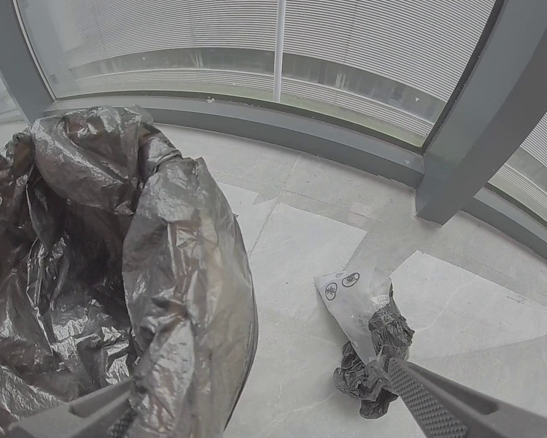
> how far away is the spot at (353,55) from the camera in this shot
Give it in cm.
34.1 centimeters.
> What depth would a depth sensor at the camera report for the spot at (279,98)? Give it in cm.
47.4 centimeters.
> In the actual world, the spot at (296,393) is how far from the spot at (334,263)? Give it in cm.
19.0 centimeters.
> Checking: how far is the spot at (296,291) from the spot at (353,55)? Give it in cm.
41.6 centimeters.
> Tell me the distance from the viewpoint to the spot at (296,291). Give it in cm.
29.4 centimeters.
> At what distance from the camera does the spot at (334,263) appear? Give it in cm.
32.2 centimeters.
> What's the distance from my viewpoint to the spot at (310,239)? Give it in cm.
34.5 centimeters.
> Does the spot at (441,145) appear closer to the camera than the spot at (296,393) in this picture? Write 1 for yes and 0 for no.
0
